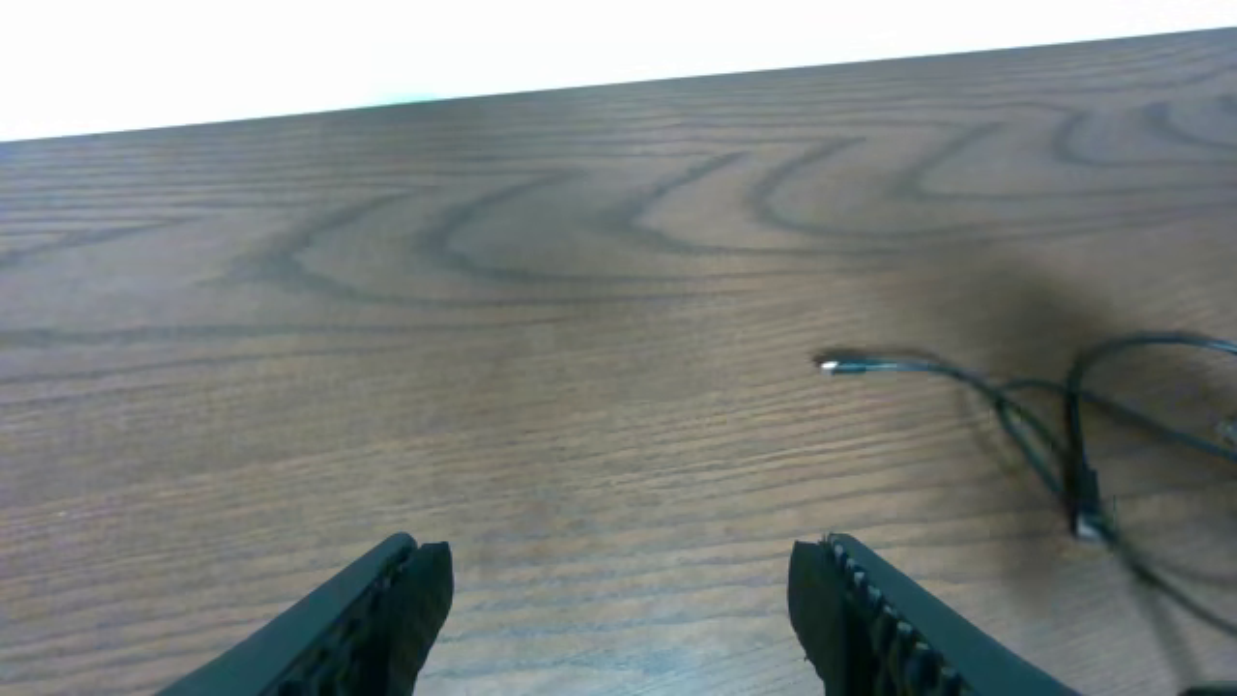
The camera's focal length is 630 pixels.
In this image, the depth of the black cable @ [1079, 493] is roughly 0.368 m.
